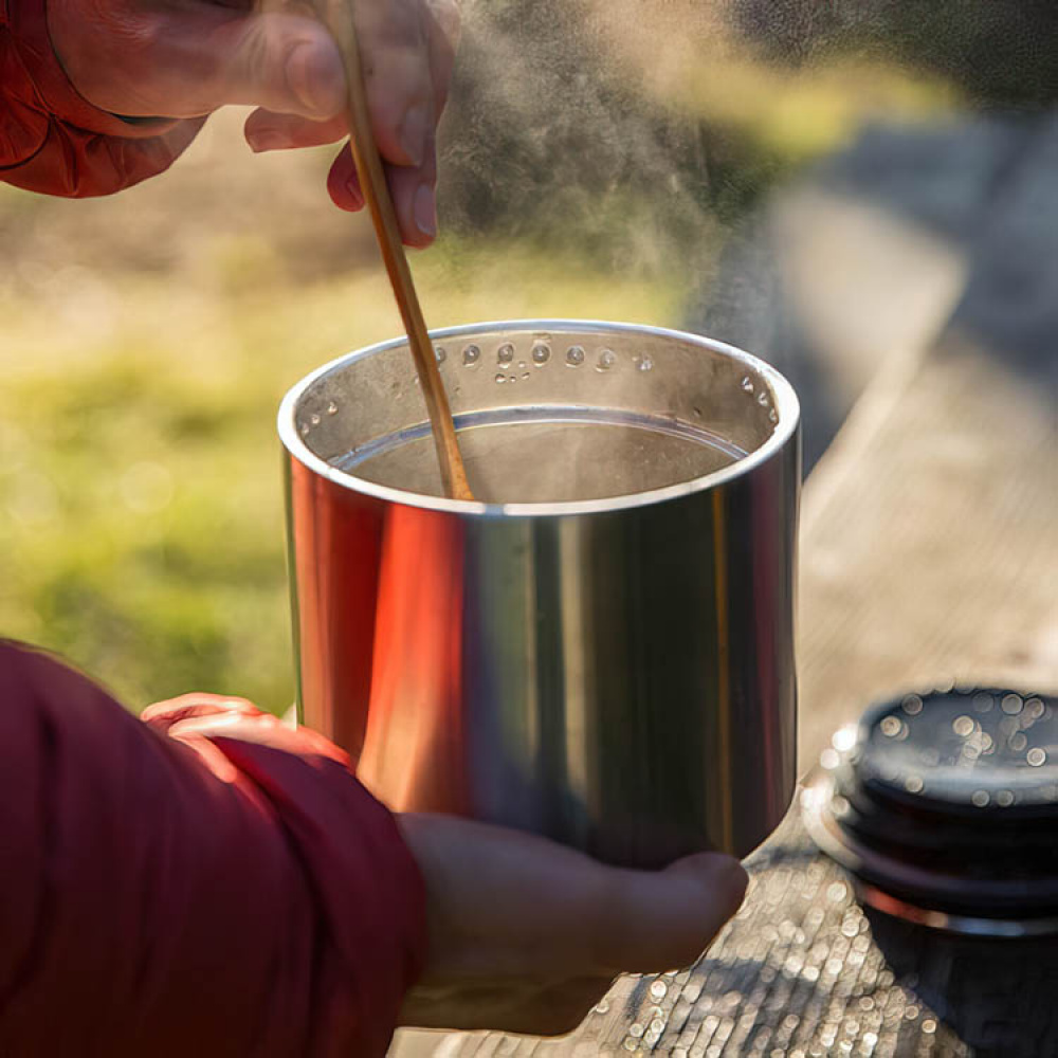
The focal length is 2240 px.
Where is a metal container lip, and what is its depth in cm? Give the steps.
Position in the image: (565, 506)
Edge pixels: (281, 438), (798, 413)
Apparent size = sqrt((798 - 281)^2 + (438 - 413)^2) = 518 px
True size ≈ 9.5 cm
Depth = focal length * true size / apparent size = 2240 * 9.5 / 518 = 41.1 cm
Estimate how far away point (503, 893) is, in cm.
41.0
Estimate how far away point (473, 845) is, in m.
0.409
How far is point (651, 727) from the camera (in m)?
0.409
